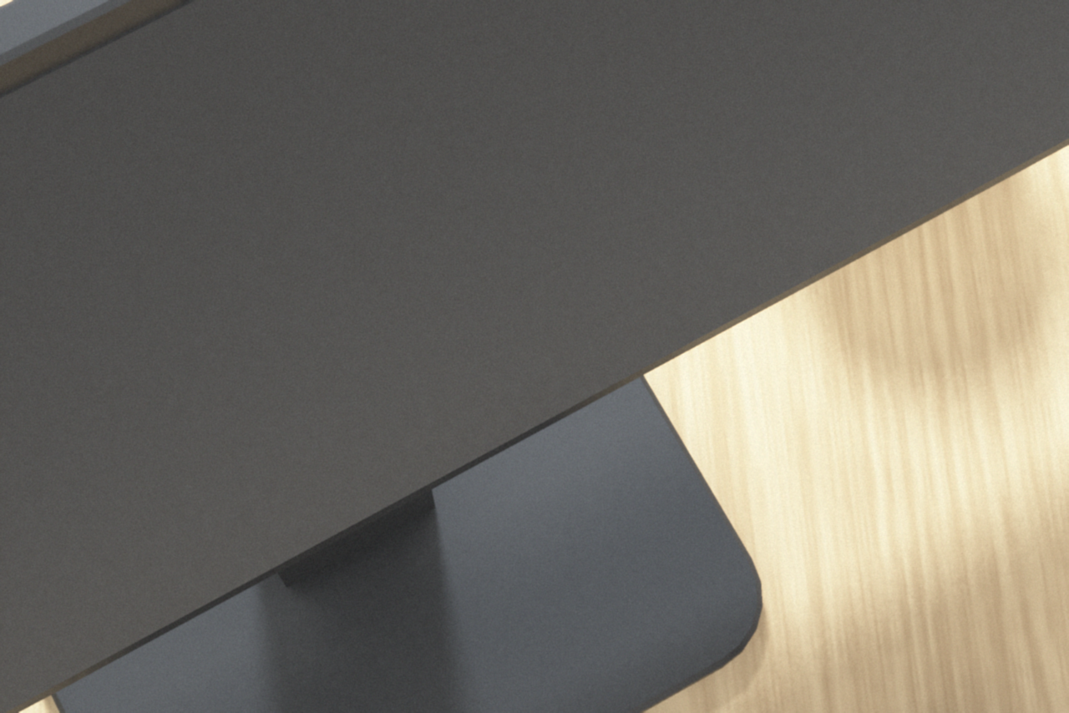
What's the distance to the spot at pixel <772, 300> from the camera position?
The spot at pixel <772, 300> sits about 68.7 cm away.
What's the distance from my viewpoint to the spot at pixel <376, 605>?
The spot at pixel <376, 605> sits about 73.9 cm away.
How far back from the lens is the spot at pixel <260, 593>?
Approximately 74.1 cm.
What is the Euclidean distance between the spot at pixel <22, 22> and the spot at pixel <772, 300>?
I'd say 40.1 cm.
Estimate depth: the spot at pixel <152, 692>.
The spot at pixel <152, 692> sits about 73.2 cm away.
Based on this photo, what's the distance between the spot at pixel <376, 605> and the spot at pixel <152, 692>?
Just about 7.7 cm.
